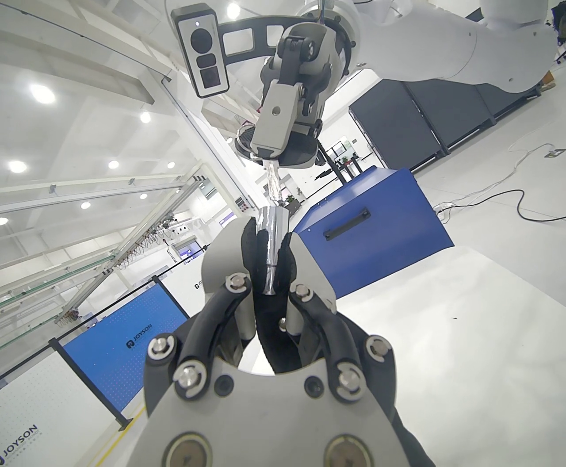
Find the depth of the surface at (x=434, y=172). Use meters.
Looks like 3.076 m.
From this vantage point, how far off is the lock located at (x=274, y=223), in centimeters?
12.2 cm, roughly.
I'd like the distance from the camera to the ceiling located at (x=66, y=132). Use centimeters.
Estimated at 344.9 cm.
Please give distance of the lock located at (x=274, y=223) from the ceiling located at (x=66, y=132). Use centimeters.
approx 523.8 cm
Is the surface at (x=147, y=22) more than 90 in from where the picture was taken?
yes
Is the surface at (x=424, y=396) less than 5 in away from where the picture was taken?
no
